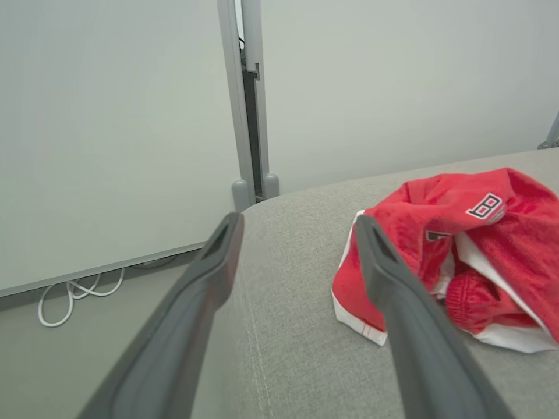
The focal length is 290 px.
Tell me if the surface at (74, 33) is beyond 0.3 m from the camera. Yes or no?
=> yes
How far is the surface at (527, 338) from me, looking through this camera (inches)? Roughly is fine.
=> 8 in
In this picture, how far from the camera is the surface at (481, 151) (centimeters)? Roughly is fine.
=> 89 cm
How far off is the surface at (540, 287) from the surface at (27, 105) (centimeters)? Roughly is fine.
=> 74 cm
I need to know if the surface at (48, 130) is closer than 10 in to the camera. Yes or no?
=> no
